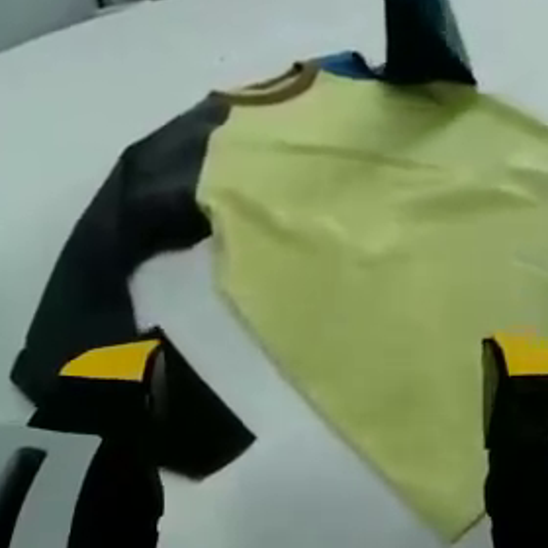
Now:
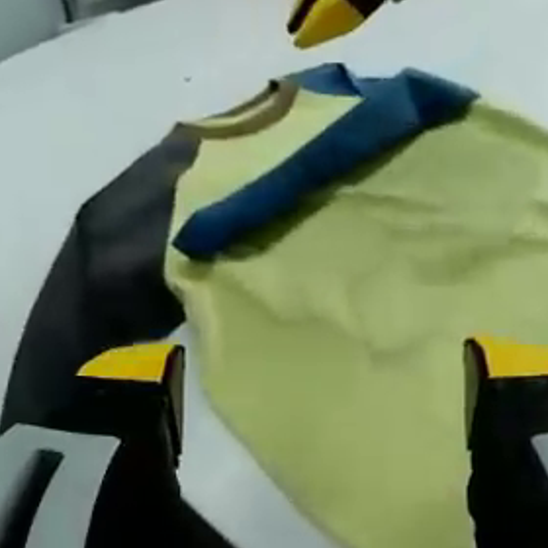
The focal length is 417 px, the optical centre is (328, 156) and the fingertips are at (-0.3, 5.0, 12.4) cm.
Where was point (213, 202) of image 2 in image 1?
[241, 152]
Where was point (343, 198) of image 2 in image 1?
[352, 156]
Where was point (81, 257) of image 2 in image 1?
[124, 184]
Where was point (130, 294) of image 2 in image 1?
[165, 212]
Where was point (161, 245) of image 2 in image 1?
[194, 181]
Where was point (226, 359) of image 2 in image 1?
[241, 262]
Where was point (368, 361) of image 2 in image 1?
[362, 274]
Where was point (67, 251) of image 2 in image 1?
[112, 180]
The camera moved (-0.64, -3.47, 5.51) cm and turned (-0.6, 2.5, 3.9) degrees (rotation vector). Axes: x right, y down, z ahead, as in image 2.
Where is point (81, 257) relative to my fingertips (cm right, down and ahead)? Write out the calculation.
In image 1: (124, 184)
Lens distortion: too large to triangulate
Estimated depth ≈ 23.9 cm
Right of the camera ≈ -16.7 cm
Down from the camera ≈ 6.8 cm
From the fingertips = (right, down, depth) - fingertips = (-16.7, 6.8, 23.9) - (-0.3, 5.0, 12.4) = (-16.4, 1.8, 11.5) cm
Between the fingers? no
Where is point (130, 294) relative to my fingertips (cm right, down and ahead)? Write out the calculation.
In image 1: (165, 212)
Lens distortion: too large to triangulate
Estimated depth ≈ 21.8 cm
Right of the camera ≈ -11.8 cm
Down from the camera ≈ 8.2 cm
From the fingertips = (right, down, depth) - fingertips = (-11.8, 8.2, 21.8) - (-0.3, 5.0, 12.4) = (-11.5, 3.2, 9.4) cm
Between the fingers? no
